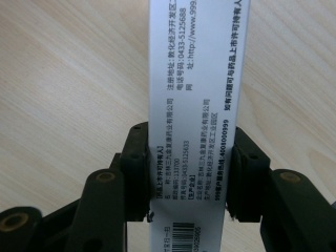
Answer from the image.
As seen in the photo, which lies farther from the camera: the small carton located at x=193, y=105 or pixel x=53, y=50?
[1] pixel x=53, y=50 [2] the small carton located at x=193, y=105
1
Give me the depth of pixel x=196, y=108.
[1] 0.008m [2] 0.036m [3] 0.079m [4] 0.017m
3
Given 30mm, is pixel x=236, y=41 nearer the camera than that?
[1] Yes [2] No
2
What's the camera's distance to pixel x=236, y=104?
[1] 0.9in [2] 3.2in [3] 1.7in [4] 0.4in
2
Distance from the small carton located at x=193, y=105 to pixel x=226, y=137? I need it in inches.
0.7in
